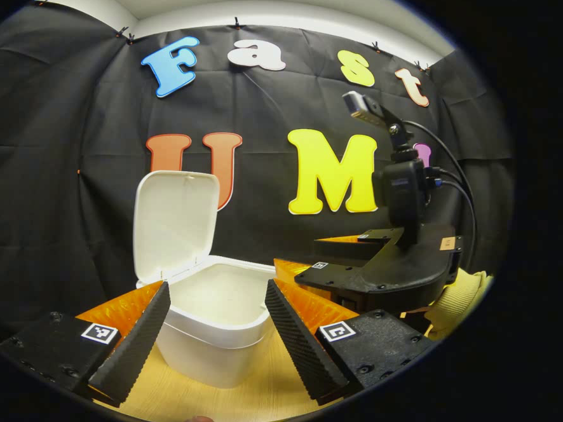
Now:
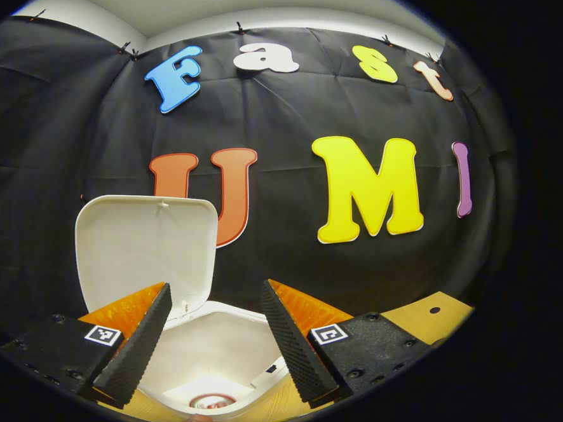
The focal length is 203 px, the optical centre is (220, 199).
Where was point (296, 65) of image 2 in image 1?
[283, 64]
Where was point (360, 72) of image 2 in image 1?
[340, 75]
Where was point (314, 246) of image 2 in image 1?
[286, 216]
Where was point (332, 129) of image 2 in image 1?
[306, 122]
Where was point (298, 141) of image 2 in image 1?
[277, 130]
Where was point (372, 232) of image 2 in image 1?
[333, 208]
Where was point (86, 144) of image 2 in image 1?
[82, 123]
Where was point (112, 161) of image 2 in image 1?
[109, 139]
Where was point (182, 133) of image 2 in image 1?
[176, 116]
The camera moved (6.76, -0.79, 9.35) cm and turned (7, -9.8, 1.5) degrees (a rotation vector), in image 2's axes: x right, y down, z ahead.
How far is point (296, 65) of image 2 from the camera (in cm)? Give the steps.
Match in image 1: (283, 64)
Lens distortion: too large to triangulate
Depth by eye ≈ 49.3 cm
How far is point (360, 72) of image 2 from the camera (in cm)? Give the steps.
Match in image 1: (340, 75)
Lens distortion: too large to triangulate
Depth by eye ≈ 45.1 cm
